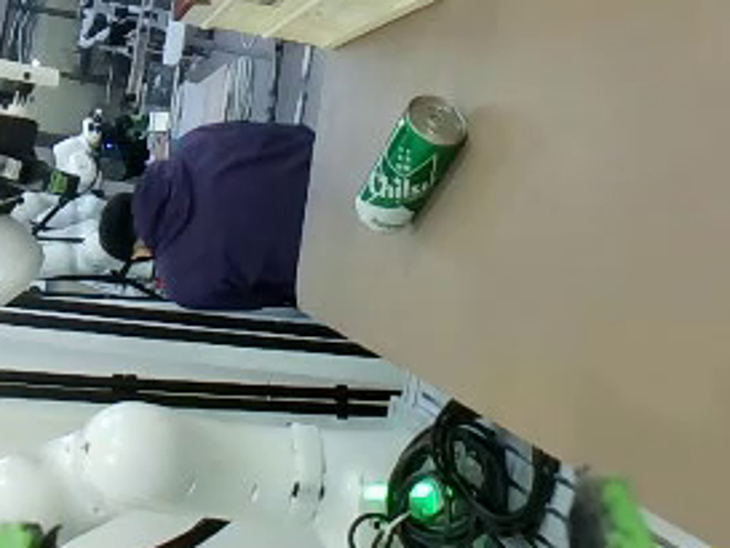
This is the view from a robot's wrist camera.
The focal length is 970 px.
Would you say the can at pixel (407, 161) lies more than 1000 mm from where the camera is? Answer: no
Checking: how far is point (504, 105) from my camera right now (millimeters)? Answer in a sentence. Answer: Measured from the camera, point (504, 105) is 703 mm away.
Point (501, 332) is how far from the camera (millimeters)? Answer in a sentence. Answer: The depth of point (501, 332) is 667 mm.
